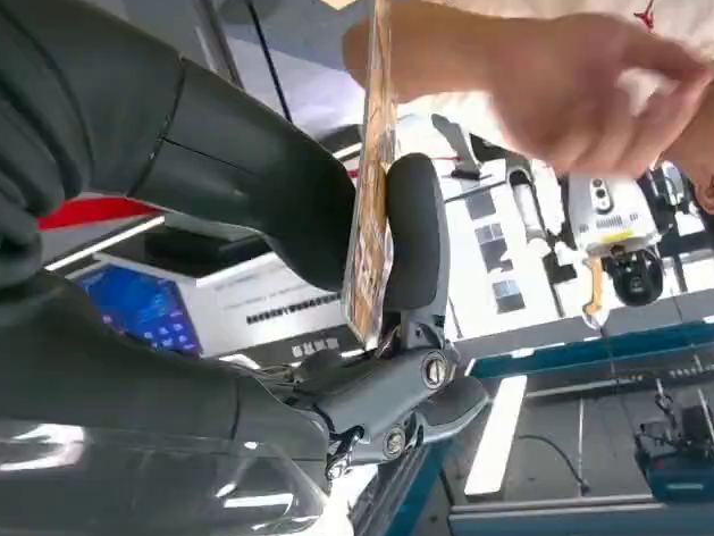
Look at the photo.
**Which has the larger depth value, point (x=660, y=224) or point (x=136, y=295)?**
point (x=136, y=295)

**Depth check: is point (x=532, y=201) in front of point (x=455, y=210) from the camera's point of view? Write 1 for yes and 0 for no.**
1

**Estimate the distance between the camera and point (x=196, y=346). Use cm. Roughly is fine. Leave out the unit.**
682

**how far between point (x=612, y=256) and point (x=136, y=295)
Use cm. Roughly is fine. Leave out the unit.**
618

